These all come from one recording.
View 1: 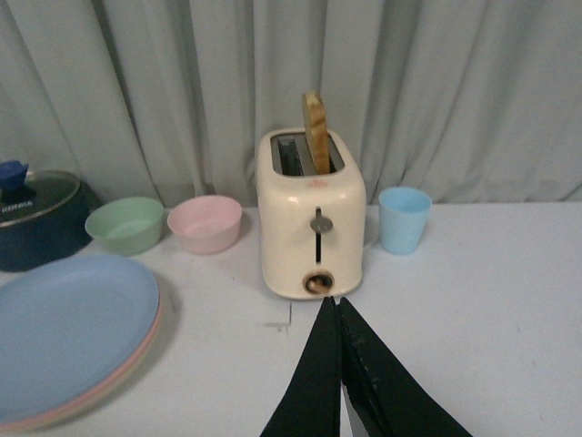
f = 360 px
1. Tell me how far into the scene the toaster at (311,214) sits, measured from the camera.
16 inches
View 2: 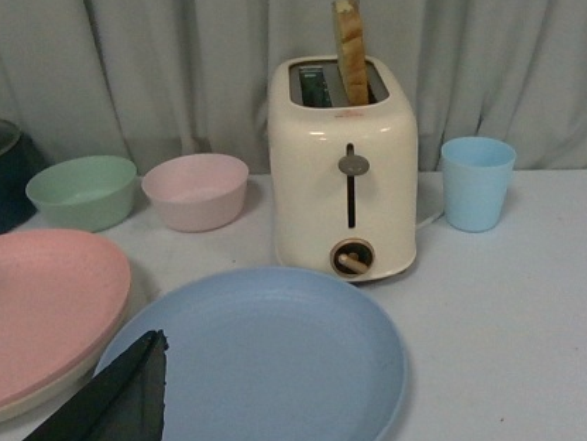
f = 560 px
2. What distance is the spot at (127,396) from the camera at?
3 inches
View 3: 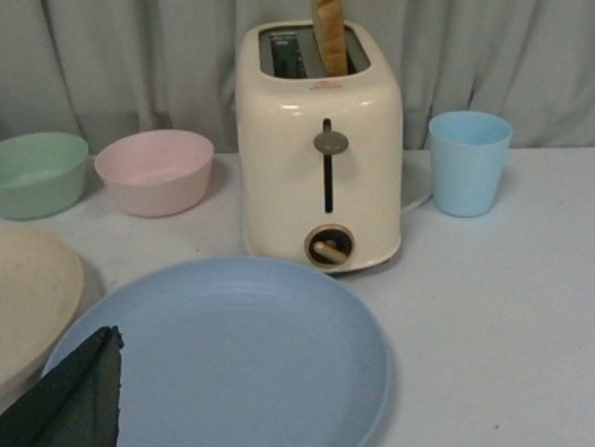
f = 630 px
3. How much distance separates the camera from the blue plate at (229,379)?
17 inches
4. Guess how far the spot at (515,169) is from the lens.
27 inches
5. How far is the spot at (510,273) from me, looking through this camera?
21 inches
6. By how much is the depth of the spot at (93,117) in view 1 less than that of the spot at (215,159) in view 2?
5 inches
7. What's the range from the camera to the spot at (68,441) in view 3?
3 inches
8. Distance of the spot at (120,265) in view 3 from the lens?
22 inches
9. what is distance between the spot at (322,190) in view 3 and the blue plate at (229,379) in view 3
6 inches
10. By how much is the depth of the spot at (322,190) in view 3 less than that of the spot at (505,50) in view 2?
5 inches
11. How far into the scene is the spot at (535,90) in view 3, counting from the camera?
26 inches
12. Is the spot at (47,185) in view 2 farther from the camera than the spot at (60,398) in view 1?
Yes
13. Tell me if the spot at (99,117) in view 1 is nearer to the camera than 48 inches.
Yes
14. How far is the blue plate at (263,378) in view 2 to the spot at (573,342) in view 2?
10 inches
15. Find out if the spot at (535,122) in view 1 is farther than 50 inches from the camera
No
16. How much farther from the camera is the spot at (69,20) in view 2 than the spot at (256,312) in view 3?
5 inches
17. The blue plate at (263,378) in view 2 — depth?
17 inches
